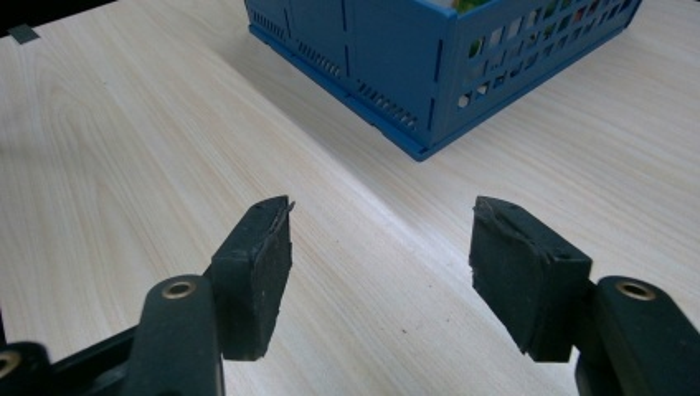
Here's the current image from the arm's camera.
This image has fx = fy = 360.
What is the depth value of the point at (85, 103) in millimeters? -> 308 millimetres
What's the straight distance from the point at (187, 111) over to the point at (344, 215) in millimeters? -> 170 millimetres
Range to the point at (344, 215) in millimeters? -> 216 millimetres
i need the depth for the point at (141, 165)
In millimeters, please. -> 255 millimetres
